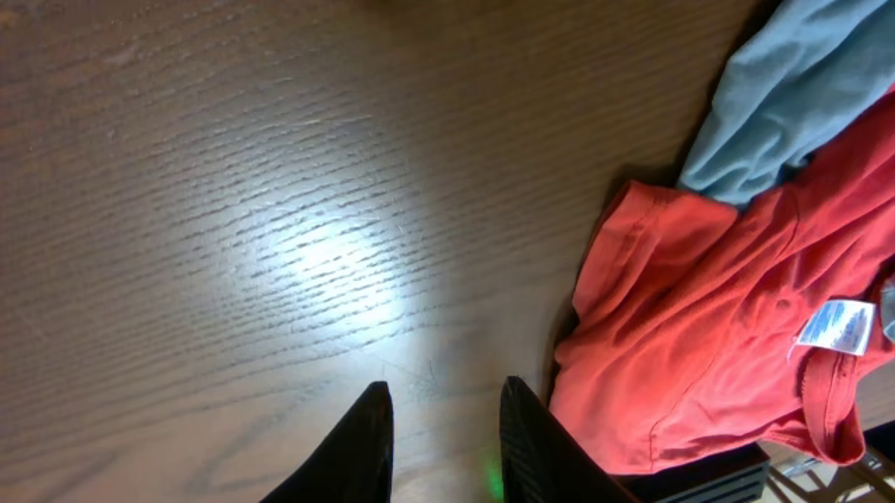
How far apart are the fingertips and the light blue garment @ (808, 71)?
A) 214 mm B) 372 mm
Answer:
A
Am I, at my fingertips, closer than 400 mm to the red garment @ (706, 281)?
A) No B) Yes
Answer:
B
